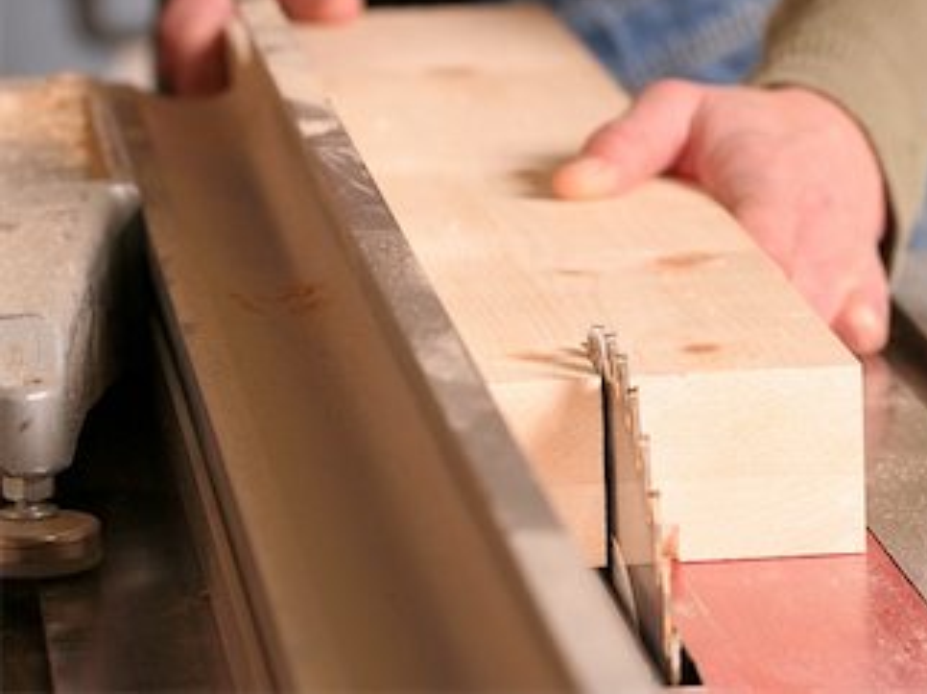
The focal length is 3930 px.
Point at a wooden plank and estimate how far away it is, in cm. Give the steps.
Location: (611, 272)
Edges: (364, 18), (836, 548)
Size in the image = sqrt((836 - 364)^2 + (548 - 18)^2) = 710 px
Real size ≈ 18.0 cm
Depth = focal length * real size / size in the image = 3930 * 18.0 / 710 = 99.6 cm
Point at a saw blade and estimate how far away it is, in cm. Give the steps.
Location: (634, 511)
Edges: (600, 326), (669, 683)
Size in the image = sqrt((669 - 600)^2 + (683 - 326)^2) = 364 px
Real size ≈ 8.4 cm
Depth = focal length * real size / size in the image = 3930 * 8.4 / 364 = 90.7 cm
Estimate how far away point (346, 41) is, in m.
1.249
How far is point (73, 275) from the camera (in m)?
0.997
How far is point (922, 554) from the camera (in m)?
0.955
